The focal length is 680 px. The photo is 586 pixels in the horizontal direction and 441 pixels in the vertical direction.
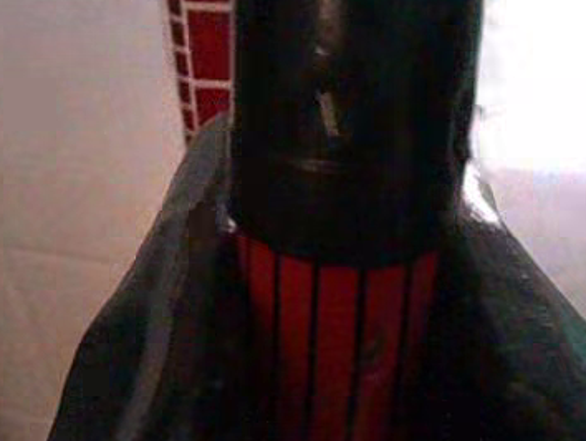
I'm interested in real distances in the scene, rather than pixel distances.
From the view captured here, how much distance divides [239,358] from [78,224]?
1.484 feet

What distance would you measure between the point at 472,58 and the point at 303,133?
1.7 centimetres

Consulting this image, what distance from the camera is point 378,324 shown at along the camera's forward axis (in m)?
0.065

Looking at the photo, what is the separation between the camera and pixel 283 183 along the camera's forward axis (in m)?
0.060

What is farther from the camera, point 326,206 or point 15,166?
point 15,166

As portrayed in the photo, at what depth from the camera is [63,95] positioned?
41.8 centimetres

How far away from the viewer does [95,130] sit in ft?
1.414

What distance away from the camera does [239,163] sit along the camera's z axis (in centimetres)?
6.3

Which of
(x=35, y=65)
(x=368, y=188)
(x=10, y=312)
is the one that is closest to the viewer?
(x=368, y=188)

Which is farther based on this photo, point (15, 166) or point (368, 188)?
point (15, 166)

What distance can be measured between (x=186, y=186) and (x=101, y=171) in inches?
15.58

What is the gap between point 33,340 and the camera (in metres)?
0.585

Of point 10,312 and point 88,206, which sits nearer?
point 88,206

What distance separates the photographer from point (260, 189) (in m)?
0.062

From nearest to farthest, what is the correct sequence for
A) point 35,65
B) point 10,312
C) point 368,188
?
point 368,188 → point 35,65 → point 10,312

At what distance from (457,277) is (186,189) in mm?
30

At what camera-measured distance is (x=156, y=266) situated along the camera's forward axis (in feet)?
0.213

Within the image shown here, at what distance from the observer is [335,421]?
7.0 cm

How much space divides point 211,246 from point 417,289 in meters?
0.021

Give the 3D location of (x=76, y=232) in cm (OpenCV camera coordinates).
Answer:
(-16.0, 0.9, 49.2)

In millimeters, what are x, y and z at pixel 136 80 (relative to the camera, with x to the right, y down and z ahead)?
(-96, -86, 401)

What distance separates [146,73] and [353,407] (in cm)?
35.8

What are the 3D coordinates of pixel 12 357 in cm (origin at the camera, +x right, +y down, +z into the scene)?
(-25.3, 12.2, 60.6)
